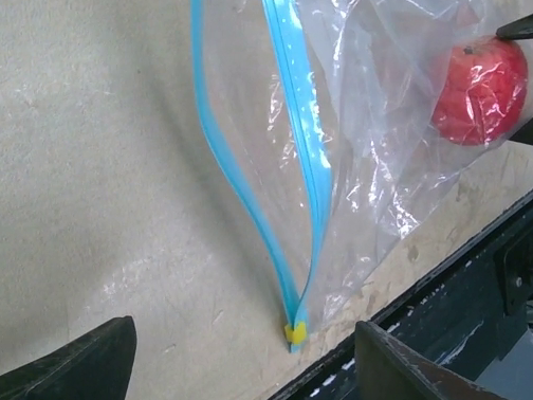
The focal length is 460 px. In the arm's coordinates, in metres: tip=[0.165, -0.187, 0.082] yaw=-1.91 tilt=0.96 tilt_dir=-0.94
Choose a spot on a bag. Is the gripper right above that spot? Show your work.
Bag: pixel (345, 128)
Where the gripper would land: (144, 293)
Offset right in the image ≈ 0.128 m
Offset up in the image ≈ 0.087 m
Image right, in the arm's axes = (cos(yaw), sin(yaw)) = (cos(-1.91), sin(-1.91)) = (-0.333, -0.943)
Image up, in the arm's axes = (-sin(yaw), cos(yaw)) = (0.943, -0.333)
Move = offset right * image right + offset up * image up = 0.128 * (-0.333, -0.943) + 0.087 * (0.943, -0.333) = (0.039, -0.150) m
Target = tip + move = (0.165, -0.187) + (0.039, -0.150) = (0.204, -0.337) m
Distance to move = sqrt(0.039^2 + (-0.150)^2) = 0.155 m
Lined up (within 0.02 m)? 0.155 >= 0.02, so no
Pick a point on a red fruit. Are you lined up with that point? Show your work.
Red fruit: pixel (479, 105)
Where the gripper would land: (144, 293)
Offset right in the image ≈ 0.203 m
Offset up in the image ≈ 0.104 m
Image right, in the arm's axes = (cos(yaw), sin(yaw)) = (cos(-1.91), sin(-1.91)) = (-0.333, -0.943)
Image up, in the arm's axes = (-sin(yaw), cos(yaw)) = (0.943, -0.333)
Move = offset right * image right + offset up * image up = 0.203 * (-0.333, -0.943) + 0.104 * (0.943, -0.333) = (0.030, -0.226) m
Target = tip + move = (0.165, -0.187) + (0.030, -0.226) = (0.195, -0.413) m
Distance to move = sqrt(0.030^2 + (-0.226)^2) = 0.228 m
Lined up (within 0.02 m)? 0.228 >= 0.02, so no
